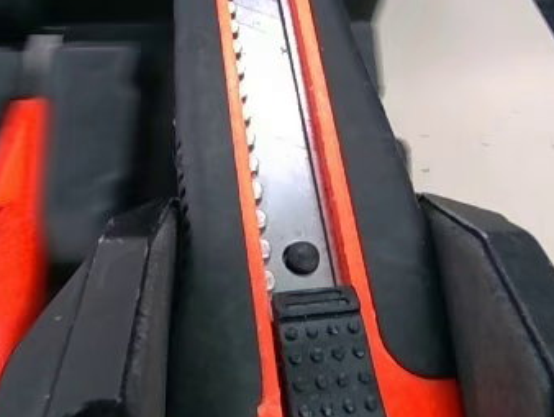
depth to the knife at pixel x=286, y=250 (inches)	3.9
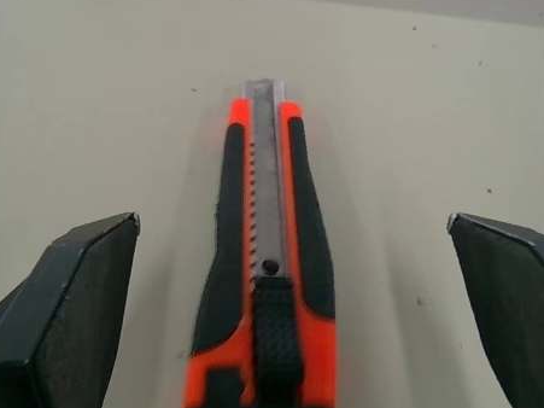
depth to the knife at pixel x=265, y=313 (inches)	4.7
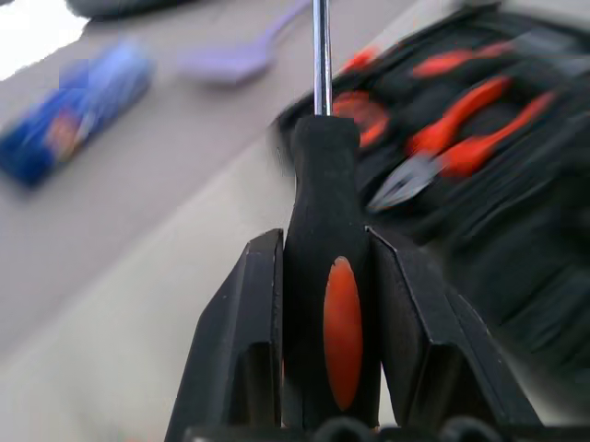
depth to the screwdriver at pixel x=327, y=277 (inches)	3.0
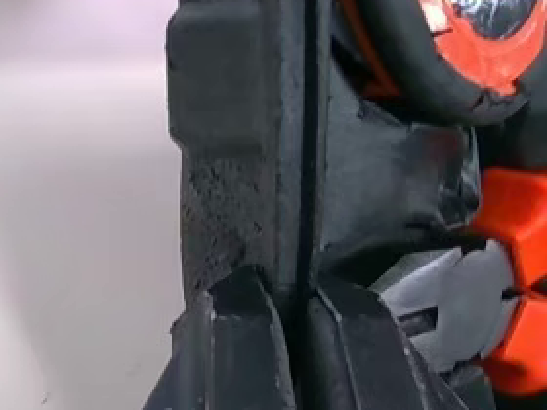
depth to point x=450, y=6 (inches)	4.4
